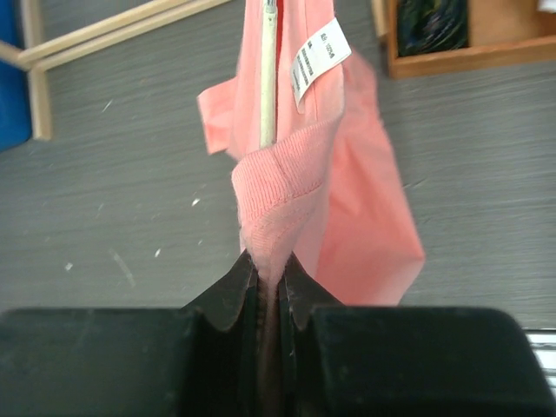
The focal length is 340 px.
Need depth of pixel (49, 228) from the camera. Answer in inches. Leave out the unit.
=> 24.4
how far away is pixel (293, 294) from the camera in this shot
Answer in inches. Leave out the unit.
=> 3.6
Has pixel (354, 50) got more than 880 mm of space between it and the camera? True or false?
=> false
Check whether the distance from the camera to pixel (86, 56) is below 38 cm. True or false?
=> false
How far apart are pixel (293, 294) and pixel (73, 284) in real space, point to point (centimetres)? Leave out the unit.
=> 63.5
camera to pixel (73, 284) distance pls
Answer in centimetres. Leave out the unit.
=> 60.2
